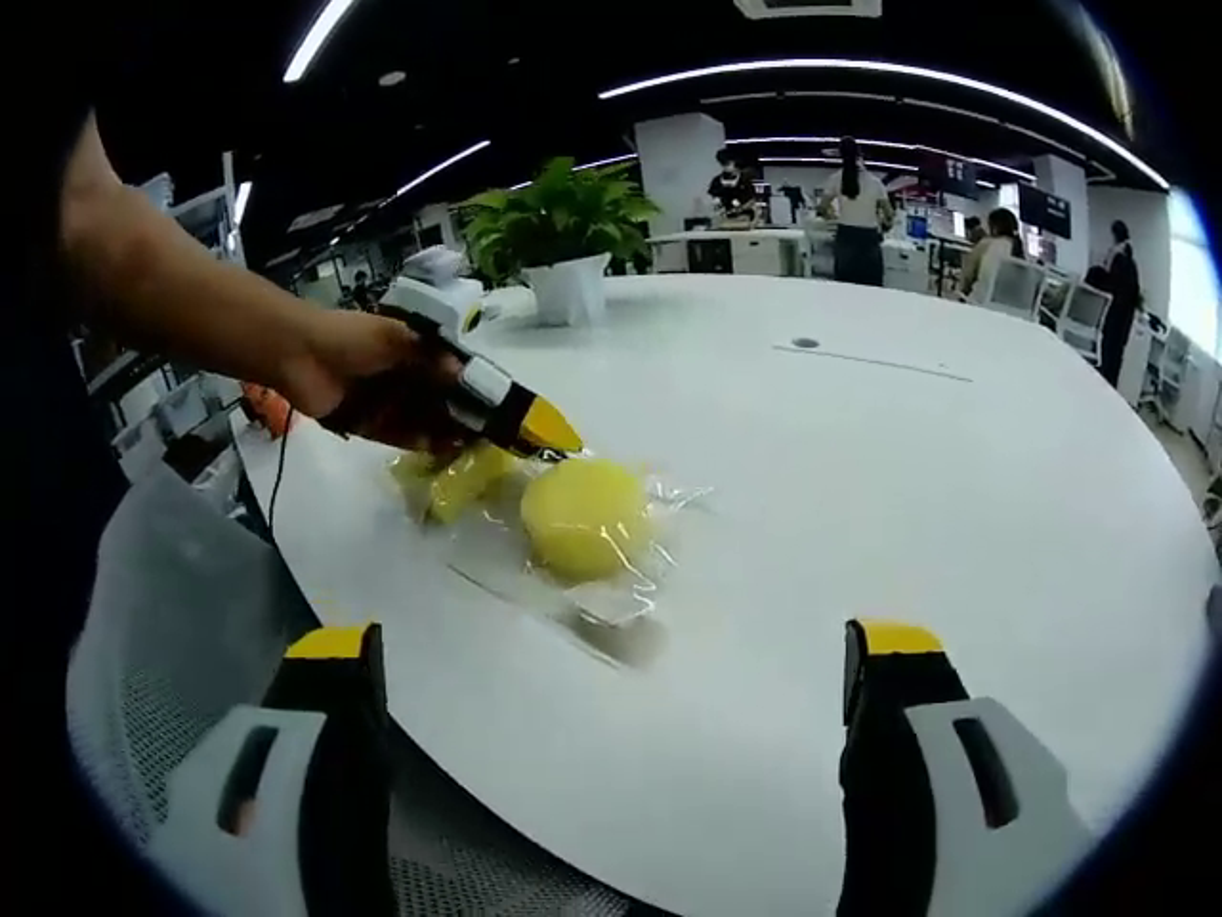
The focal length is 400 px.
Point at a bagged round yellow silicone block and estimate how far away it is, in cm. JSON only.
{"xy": [581, 518], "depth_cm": 22.7}
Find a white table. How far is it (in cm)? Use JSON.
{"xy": [917, 497], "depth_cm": 24.0}
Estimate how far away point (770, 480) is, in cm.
29.0
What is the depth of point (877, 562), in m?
0.203
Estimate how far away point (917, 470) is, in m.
0.264
